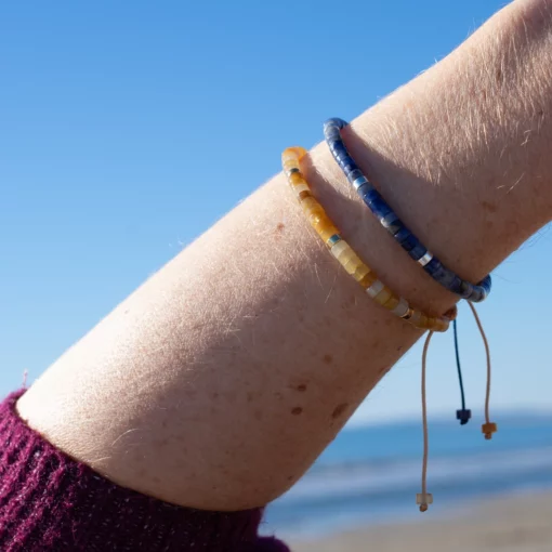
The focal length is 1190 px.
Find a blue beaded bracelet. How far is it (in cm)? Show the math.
Location: (395, 220)
Endpoints: (324, 125), (475, 302)
Size in pixels = √((475 - 324)² + (302 - 125)²) = 233 px
Actual size ≈ 6.3 cm
Distance from the camera = focal length × actual size / size in pixels = 1190 × 6.3 / 233 = 32.2 cm
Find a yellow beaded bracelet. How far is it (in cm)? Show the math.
Location: (349, 253)
Endpoints: (281, 154), (422, 329)
Size in pixels = √((422 - 281)² + (329 - 154)²) = 225 px
Actual size ≈ 6.1 cm
Distance from the camera = focal length × actual size / size in pixels = 1190 × 6.1 / 225 = 32.3 cm
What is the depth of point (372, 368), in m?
0.33
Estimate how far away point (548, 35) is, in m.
0.32
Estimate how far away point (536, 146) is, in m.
0.32
